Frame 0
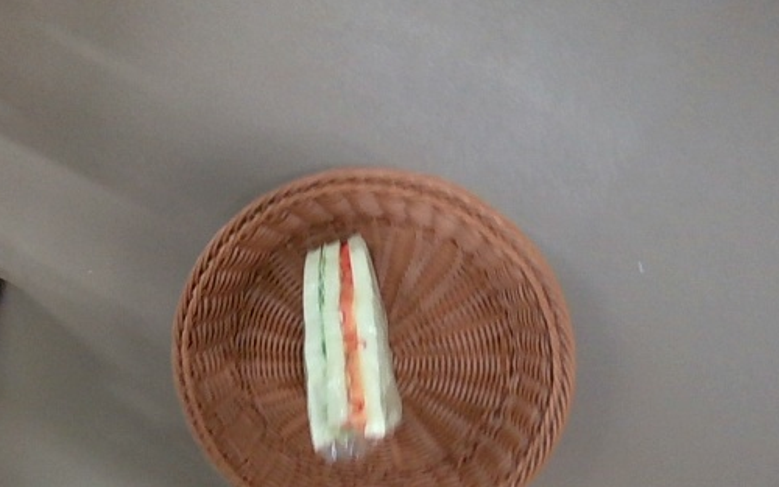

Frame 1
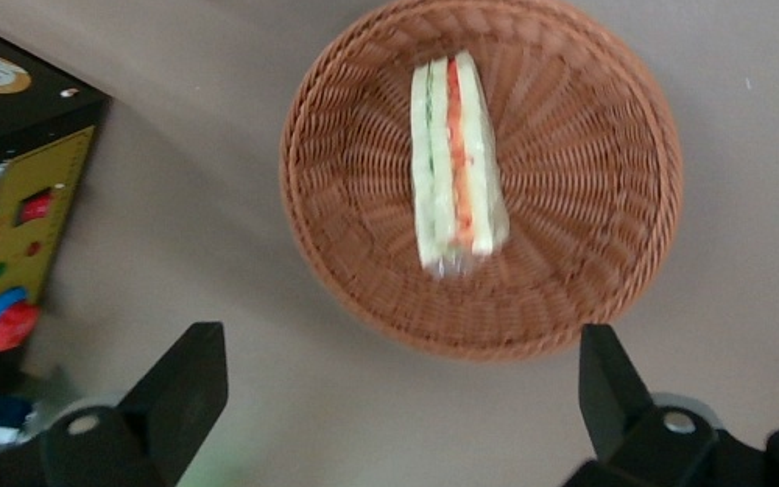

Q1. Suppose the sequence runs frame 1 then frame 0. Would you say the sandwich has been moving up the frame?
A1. no

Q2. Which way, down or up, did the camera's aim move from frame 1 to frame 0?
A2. up

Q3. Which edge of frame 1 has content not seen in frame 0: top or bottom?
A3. bottom

